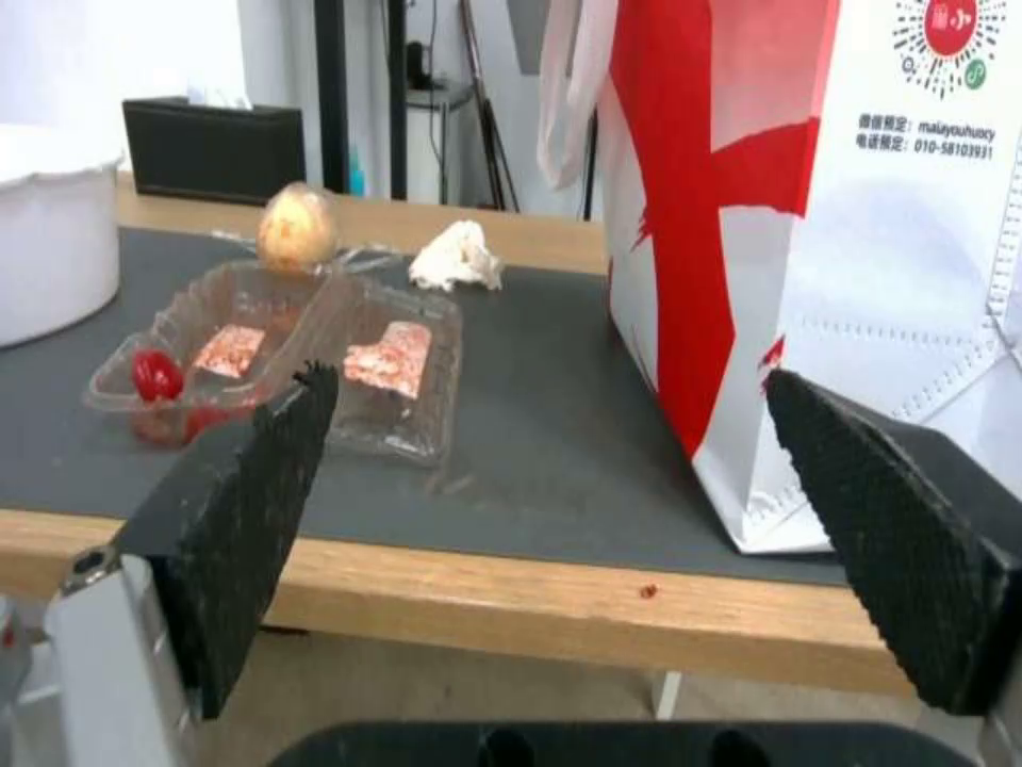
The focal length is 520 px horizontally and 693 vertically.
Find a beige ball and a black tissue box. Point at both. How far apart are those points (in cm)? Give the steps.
Beige ball: pixel (296, 227), depth ≈ 51.9 cm
Black tissue box: pixel (200, 152), depth ≈ 73.0 cm
Difference in the image plane ≈ 25.8 cm
Depth difference = 73.0 - 51.9 = 21.1 cm
Straight-line distance = sqrt(difference in the image plane^2 + depth difference^2) = sqrt(25.8^2 + 21.1^2) = 33.3 cm
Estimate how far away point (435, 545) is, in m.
0.27
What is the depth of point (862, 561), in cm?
9.3
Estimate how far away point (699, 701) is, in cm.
110.3
